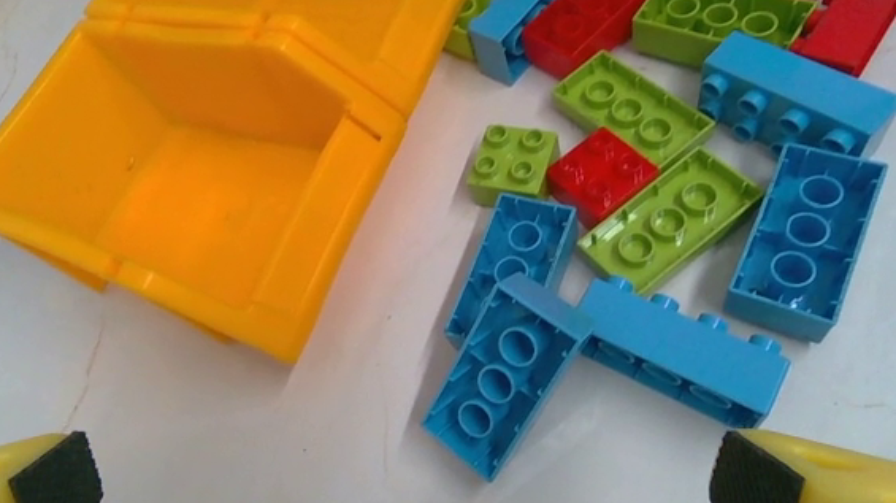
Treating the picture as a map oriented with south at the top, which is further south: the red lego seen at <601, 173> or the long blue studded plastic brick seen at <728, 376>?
the red lego
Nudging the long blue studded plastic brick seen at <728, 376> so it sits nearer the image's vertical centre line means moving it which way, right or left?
left
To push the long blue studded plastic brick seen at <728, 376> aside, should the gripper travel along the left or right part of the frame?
right
